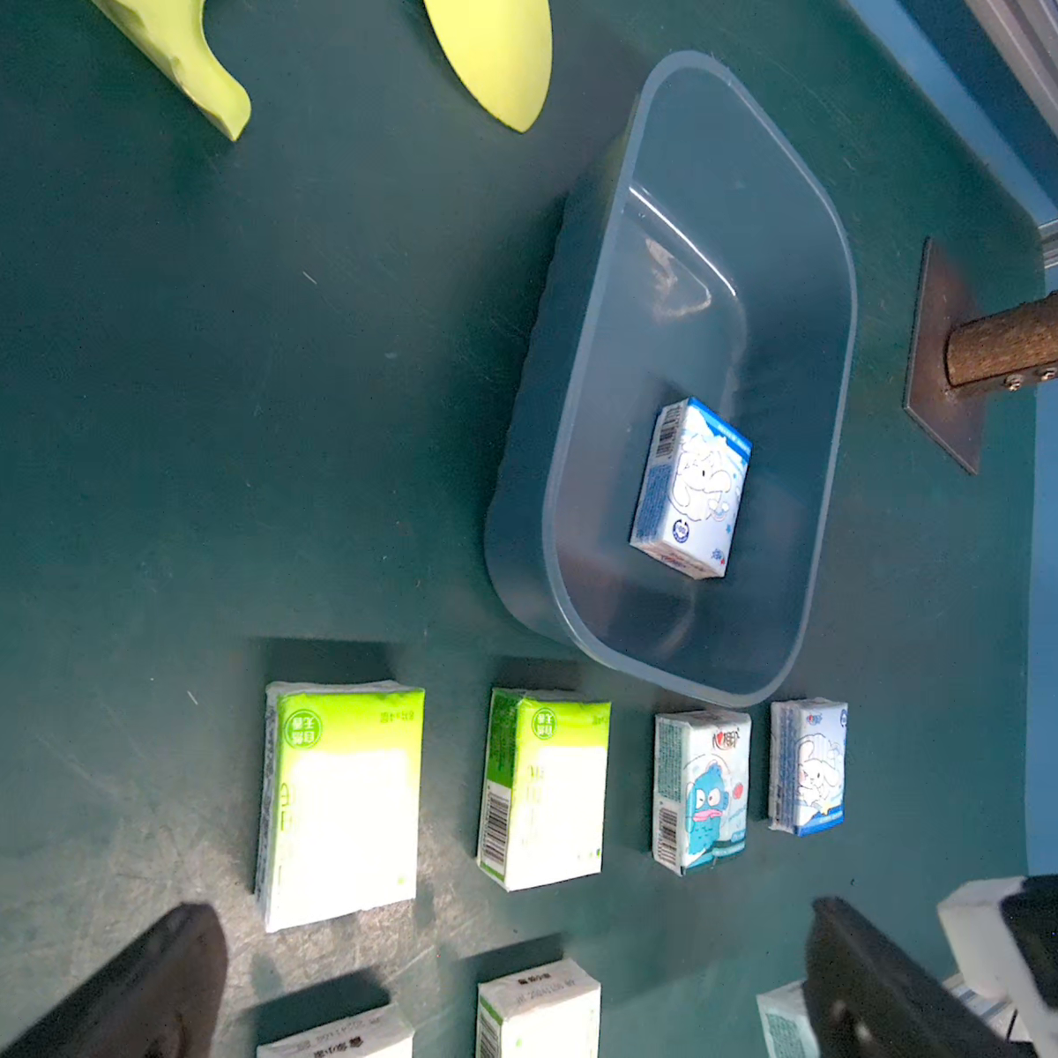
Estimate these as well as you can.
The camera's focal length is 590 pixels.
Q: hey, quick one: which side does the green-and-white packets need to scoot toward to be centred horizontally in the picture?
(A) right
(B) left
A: (A)
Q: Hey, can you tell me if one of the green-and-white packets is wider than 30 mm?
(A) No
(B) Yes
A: (B)
